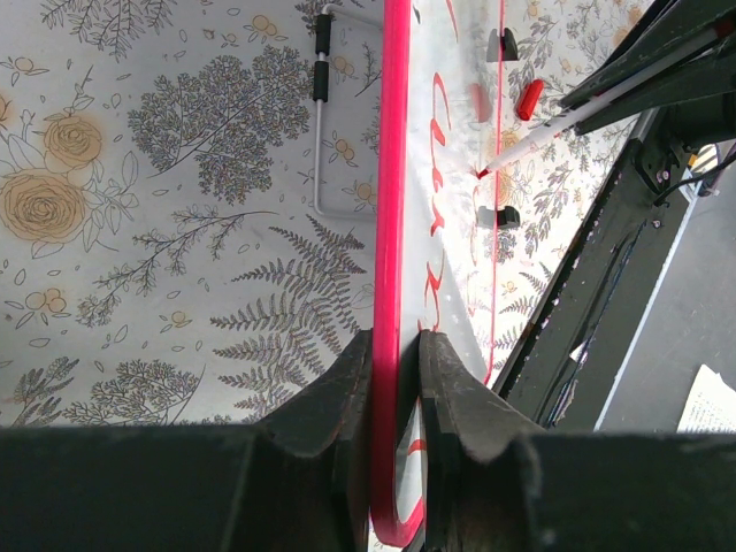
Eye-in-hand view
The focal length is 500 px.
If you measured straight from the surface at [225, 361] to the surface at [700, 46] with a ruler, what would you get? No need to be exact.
304 mm

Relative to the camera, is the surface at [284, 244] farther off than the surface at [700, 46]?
yes

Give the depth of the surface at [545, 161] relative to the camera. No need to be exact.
461 mm

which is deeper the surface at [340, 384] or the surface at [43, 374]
the surface at [43, 374]

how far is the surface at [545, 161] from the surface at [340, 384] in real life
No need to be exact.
425 mm

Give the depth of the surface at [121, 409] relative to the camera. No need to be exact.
298 mm

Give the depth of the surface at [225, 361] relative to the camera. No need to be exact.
324 mm

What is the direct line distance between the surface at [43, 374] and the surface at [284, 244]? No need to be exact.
154 mm

